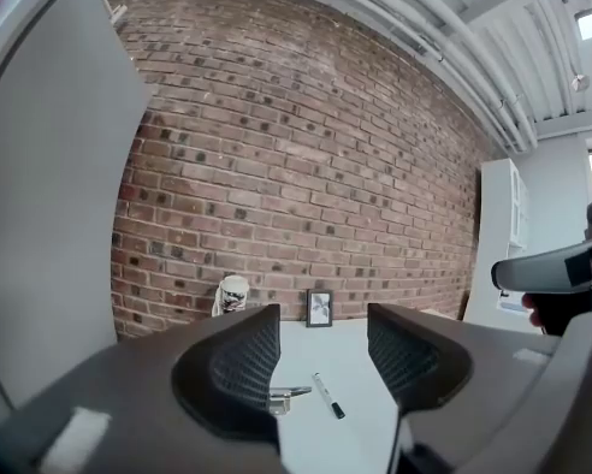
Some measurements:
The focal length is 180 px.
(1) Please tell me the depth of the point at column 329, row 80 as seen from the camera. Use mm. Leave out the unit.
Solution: 657
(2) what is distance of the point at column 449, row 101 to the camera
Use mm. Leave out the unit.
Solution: 885
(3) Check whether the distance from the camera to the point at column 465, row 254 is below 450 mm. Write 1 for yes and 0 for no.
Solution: 0
